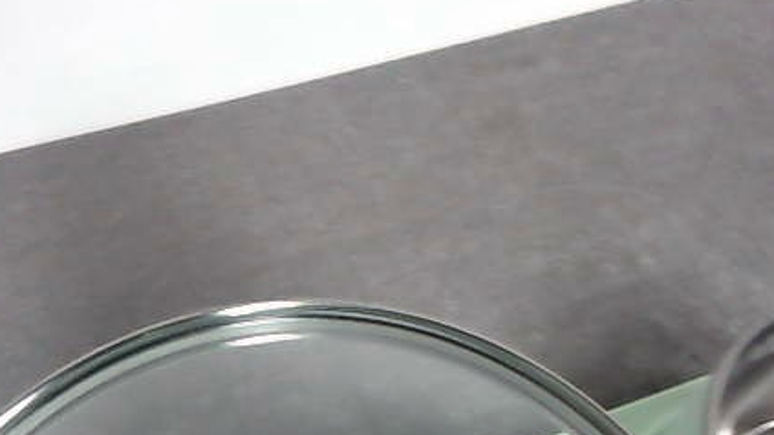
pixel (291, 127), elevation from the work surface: 0 mm
